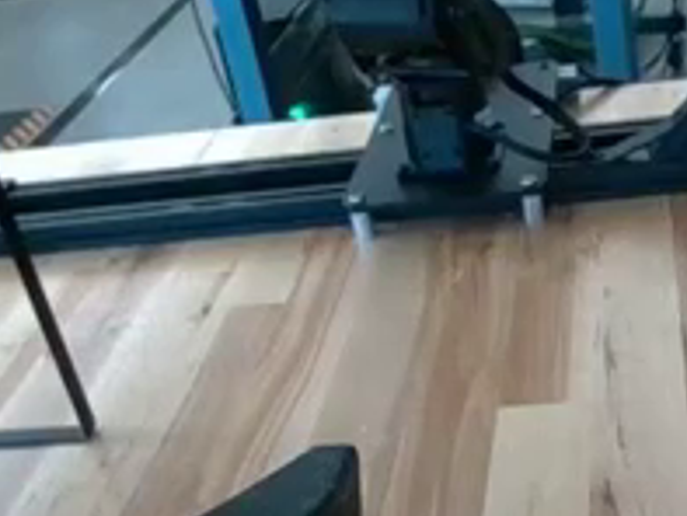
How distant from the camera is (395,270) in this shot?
0.66 meters

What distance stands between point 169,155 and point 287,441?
0.41 meters

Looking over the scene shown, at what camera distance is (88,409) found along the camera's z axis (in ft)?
1.89

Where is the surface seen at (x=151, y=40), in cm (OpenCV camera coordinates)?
(-61.8, -72.6, 396.1)

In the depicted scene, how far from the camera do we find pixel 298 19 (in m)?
2.04

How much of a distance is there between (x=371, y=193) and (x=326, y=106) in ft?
5.11

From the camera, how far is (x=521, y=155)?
2.282 ft

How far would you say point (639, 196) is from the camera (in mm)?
674

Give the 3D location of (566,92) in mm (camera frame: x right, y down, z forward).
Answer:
(151, -111, 751)

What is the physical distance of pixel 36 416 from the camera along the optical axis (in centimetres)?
60.9

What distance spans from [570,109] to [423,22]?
0.519 feet

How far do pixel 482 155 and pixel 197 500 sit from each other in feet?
0.96

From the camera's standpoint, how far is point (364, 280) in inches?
25.96

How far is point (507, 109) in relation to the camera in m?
0.71

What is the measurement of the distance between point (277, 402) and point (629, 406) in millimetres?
176

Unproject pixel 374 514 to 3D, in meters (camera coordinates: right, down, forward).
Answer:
(0.015, 0.109, 0.479)

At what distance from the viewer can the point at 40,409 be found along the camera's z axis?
24.21 inches

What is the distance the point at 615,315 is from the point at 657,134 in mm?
150
